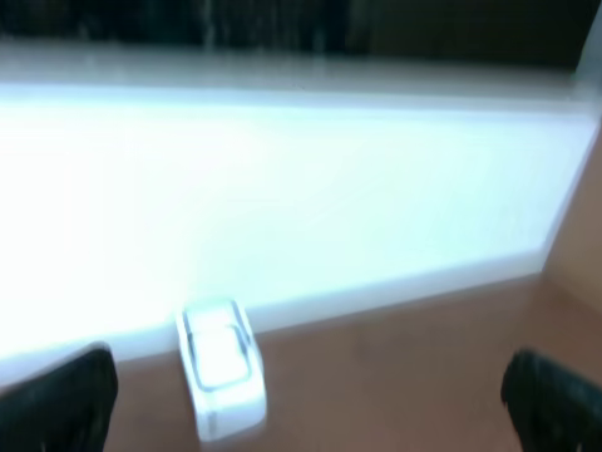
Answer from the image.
Tell me how far into the scene the spot at pixel column 196, row 96 sits, measured from the camera.
Options: 23 cm | 47 cm
47 cm
Where along the depth axis is the spot at pixel column 566, row 334, counting from the camera?
Options: 8 cm | 76 cm | 17 cm | 36 cm
76 cm
Depth check: is the spot at pixel column 485, row 250 in front of the spot at pixel column 379, row 74 from the camera's point of view?
Options: Yes | No
No
